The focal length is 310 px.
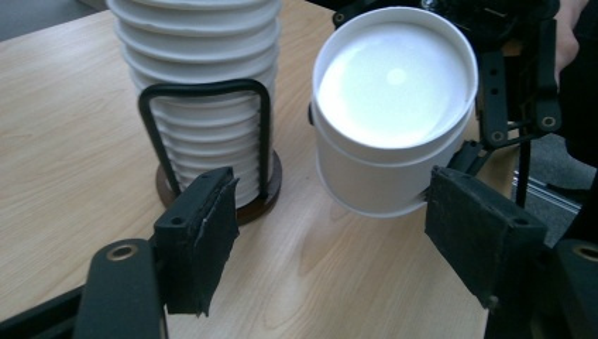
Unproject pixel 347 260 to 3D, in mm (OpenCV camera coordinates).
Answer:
(37, 70, 237)

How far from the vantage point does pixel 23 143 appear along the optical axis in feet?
0.923

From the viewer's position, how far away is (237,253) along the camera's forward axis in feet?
0.763

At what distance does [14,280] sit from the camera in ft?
0.671

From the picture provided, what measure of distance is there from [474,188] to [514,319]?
0.106ft

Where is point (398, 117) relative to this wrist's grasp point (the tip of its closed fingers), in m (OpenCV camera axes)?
(0.031, -0.029, 0.012)

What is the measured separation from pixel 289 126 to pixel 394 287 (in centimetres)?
19.0

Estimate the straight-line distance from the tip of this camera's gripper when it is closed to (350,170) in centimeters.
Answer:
2.8

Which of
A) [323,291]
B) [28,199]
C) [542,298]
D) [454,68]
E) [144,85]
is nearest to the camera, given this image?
[542,298]

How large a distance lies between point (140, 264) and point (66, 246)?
0.216 metres

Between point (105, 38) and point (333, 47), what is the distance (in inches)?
16.39

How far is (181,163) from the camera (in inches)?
7.94

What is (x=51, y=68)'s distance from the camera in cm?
36.1

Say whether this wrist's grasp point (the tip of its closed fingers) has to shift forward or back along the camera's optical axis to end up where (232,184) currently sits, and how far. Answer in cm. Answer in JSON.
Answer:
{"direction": "back", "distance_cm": 2.0}

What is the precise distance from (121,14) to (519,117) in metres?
0.205

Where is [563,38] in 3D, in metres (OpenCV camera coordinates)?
(0.135, -0.067, 0.156)

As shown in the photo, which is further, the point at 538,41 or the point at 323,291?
the point at 323,291

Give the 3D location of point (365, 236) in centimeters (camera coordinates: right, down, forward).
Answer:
(5.5, 5.5, 25.3)

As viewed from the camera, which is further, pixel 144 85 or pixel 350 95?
pixel 144 85

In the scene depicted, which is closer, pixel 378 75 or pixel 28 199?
pixel 378 75

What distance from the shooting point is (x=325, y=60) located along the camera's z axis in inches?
5.34

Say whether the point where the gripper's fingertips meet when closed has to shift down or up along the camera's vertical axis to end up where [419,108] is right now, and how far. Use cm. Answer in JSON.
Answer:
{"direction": "up", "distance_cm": 3.3}

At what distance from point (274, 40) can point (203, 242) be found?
13.0 cm

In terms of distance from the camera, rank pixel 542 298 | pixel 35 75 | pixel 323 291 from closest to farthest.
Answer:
pixel 542 298 < pixel 323 291 < pixel 35 75

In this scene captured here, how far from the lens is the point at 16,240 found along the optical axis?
8.73 inches

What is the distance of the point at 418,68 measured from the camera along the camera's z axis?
130 mm

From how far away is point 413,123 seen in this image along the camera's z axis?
124 mm
